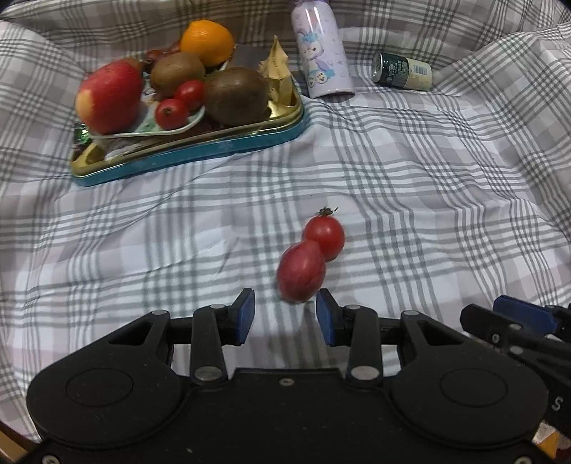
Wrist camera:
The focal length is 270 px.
- Can you tell if pixel (454,109) is closer to the camera than pixel (186,64)? (Y/N)
- N
- which one is more distant pixel (209,342) or pixel (191,218)
- Pixel (191,218)
- If you measured straight from pixel (454,109) to pixel (209,342) with a ruler, what would you get?
- 459 millimetres
